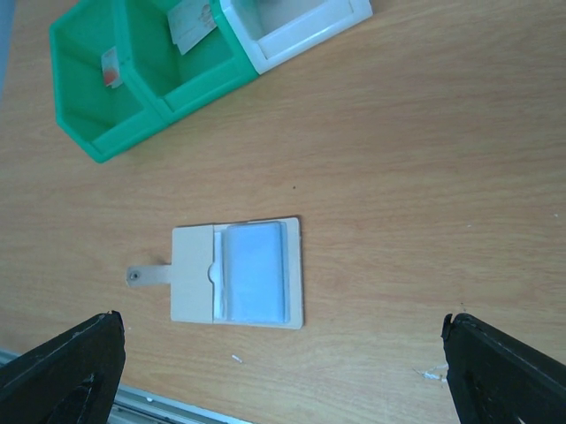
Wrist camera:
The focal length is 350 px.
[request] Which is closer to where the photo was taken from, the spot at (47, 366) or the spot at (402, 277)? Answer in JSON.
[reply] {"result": "spot at (47, 366)"}
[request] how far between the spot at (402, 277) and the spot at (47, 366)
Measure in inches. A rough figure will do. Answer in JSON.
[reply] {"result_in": 11}
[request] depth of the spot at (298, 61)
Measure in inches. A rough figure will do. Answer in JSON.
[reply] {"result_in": 14}
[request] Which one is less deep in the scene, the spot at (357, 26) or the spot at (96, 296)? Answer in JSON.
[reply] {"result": "spot at (357, 26)"}
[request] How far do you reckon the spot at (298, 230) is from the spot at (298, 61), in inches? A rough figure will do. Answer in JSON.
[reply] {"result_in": 7}
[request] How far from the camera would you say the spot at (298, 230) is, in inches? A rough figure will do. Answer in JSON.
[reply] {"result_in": 13}
